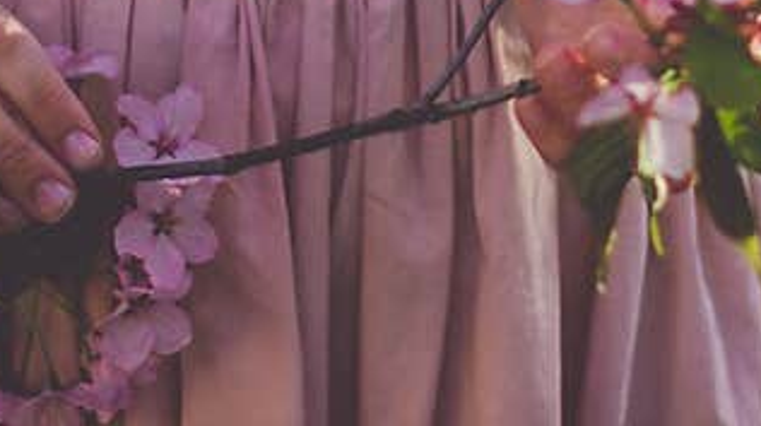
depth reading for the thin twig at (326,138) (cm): 96.4
